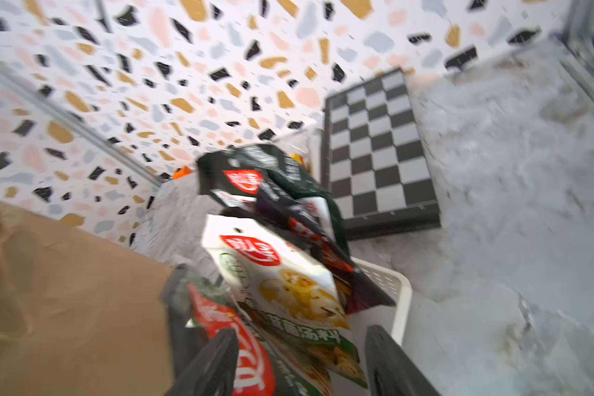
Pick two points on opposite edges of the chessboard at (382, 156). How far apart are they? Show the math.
Physical span ≈ 17.9 cm
Opposite edges: (320, 172), (422, 146)
Apparent span = √((422 - 320)² + (172 - 146)²) = 105 px
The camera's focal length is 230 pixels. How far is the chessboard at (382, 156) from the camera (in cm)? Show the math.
Distance = focal length · physical span / apparent span = 230 · 17.9 / 105 = 39.2 cm
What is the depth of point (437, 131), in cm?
42.2
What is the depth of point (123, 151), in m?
0.811
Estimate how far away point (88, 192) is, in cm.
73.2
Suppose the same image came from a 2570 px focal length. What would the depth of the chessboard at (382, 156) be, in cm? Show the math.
Distance = focal length · physical span / apparent span = 2570 · 17.9 / 105 = 438.1 cm
